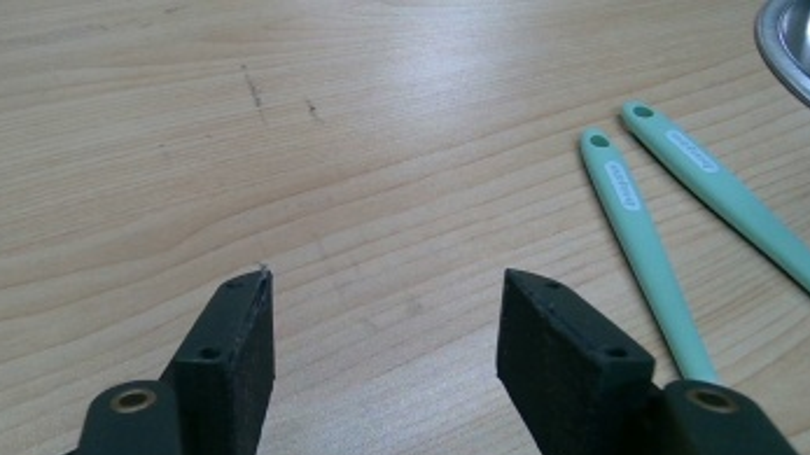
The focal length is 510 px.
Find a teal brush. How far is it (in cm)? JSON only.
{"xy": [645, 250], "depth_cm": 17.4}
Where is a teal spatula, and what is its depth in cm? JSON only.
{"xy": [731, 199], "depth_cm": 18.7}
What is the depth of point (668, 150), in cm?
20.0
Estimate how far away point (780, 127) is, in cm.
21.9
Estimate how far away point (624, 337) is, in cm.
7.4
